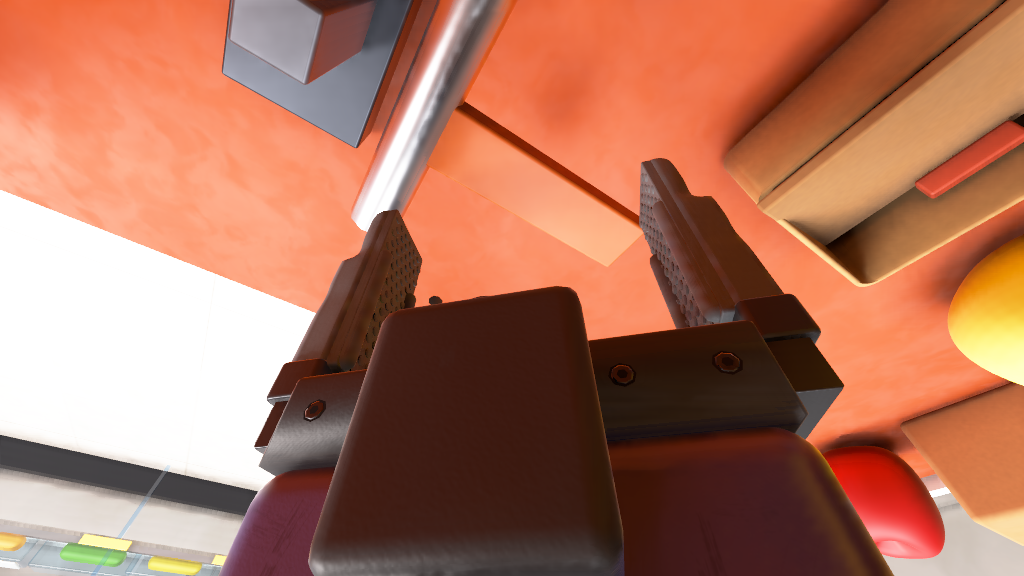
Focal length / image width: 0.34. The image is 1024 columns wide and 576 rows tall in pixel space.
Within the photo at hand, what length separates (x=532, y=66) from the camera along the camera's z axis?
0.236 m

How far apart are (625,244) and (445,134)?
105 mm

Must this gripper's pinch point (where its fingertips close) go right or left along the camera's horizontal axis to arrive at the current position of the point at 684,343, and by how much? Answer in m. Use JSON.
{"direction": "right", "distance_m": 0.028}

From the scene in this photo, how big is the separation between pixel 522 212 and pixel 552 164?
0.087 ft

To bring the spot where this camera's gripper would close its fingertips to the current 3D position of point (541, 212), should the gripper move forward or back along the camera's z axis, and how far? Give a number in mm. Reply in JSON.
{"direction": "forward", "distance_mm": 30}

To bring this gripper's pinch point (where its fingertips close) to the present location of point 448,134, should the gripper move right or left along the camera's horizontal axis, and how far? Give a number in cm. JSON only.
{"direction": "left", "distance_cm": 3.0}

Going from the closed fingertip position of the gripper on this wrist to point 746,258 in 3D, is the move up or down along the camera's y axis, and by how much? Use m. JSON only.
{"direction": "down", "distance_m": 0.022}

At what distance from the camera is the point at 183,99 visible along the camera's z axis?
10.03 inches

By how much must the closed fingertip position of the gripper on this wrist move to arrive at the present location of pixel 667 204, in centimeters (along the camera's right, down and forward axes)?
(4.5, 0.4, -3.8)

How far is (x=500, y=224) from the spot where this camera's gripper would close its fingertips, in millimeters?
160

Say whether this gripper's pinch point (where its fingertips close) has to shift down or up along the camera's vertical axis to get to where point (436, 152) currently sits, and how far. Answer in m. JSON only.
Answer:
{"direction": "up", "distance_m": 0.029}

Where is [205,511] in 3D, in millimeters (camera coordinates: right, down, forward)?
(-2162, 1577, 2669)

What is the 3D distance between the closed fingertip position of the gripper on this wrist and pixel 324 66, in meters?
0.108

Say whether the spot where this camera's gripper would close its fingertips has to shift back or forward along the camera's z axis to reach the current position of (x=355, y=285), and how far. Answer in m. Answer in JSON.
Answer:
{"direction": "back", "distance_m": 0.035}

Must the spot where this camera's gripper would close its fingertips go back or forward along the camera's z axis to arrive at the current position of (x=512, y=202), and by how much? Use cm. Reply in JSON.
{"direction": "forward", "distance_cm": 2.6}

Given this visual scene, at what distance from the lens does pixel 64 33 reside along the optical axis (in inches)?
9.10

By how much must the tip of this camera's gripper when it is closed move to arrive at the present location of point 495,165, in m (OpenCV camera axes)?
(-0.011, -0.025, 0.014)

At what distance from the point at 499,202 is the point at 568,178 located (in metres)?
0.034

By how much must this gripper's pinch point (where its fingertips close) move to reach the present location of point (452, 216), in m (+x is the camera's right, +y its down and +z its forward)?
(-0.052, -0.029, 0.154)

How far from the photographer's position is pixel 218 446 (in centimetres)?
235.6
